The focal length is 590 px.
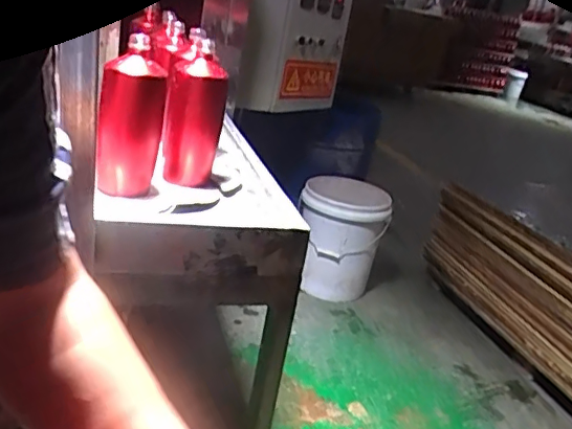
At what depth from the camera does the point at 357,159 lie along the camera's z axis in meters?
2.423

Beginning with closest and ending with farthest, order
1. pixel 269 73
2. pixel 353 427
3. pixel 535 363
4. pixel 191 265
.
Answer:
pixel 191 265 < pixel 353 427 < pixel 535 363 < pixel 269 73

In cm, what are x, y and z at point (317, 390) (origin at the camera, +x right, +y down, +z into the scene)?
(8.7, 48.3, 160.9)

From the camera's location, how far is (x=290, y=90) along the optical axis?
1988mm

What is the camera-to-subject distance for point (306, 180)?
2.037 metres

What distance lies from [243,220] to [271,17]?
1135 millimetres

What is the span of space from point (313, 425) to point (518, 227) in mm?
850

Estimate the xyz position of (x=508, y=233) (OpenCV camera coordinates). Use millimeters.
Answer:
(681, 59, 1798)

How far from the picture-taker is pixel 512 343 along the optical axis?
175.1cm

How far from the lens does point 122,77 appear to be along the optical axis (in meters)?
0.748

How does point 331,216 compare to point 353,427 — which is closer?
point 353,427

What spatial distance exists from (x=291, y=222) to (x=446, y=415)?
991 mm

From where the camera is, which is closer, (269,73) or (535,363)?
(535,363)

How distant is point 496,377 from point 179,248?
4.399ft

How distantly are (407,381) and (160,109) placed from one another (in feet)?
4.045

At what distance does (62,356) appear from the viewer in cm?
37.7

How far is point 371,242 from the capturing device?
6.366ft

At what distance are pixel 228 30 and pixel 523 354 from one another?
125.4 centimetres

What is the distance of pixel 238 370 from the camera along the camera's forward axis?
1.648 meters

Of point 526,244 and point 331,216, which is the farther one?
point 331,216

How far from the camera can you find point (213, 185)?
893 mm

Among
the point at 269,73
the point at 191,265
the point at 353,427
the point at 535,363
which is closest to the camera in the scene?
the point at 191,265

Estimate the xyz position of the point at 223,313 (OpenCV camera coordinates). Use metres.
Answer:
(-0.192, 0.305, 1.814)
